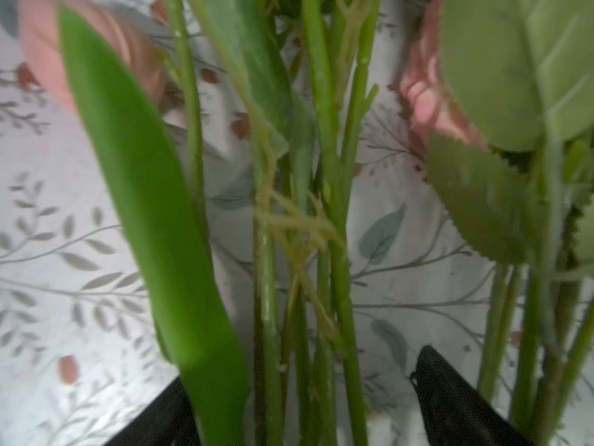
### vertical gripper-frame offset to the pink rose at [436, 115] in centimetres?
up 7.7

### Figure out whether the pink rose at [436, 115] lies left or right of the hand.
right

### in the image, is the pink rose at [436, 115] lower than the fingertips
no

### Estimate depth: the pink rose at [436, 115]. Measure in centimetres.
9.7

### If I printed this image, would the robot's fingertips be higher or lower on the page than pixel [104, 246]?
lower

